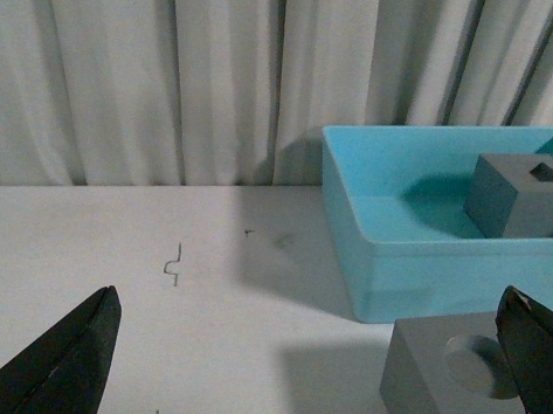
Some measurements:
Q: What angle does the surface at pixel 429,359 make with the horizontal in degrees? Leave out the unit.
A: 5
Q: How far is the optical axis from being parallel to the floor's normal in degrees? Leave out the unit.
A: 56
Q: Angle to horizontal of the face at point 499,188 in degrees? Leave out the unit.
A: 88
